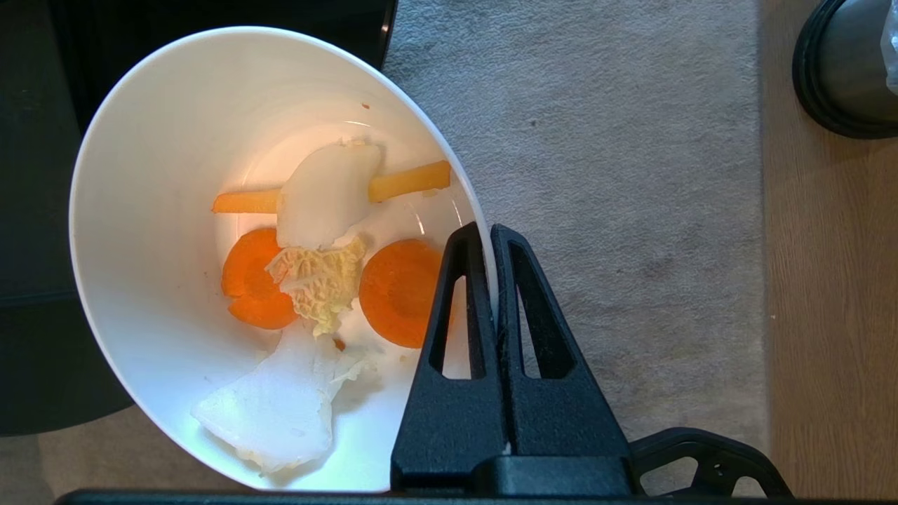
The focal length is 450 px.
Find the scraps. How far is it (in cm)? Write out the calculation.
Location: (323, 266)
Edges: (315, 249), (330, 333)
Apparent size = √((330 − 315)² + (333 − 249)²) = 85 px
Actual size ≈ 2.8 cm
Distance from the camera = focal length × actual size ÷ apparent size = 450 × 2.8 ÷ 85 = 14.8 cm
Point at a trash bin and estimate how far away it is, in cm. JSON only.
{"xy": [852, 63], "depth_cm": 57.5}
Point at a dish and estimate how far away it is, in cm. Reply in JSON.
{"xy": [161, 210], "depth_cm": 14.1}
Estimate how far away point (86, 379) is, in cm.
40.3
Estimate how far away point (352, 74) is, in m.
0.11
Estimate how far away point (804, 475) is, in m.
0.74
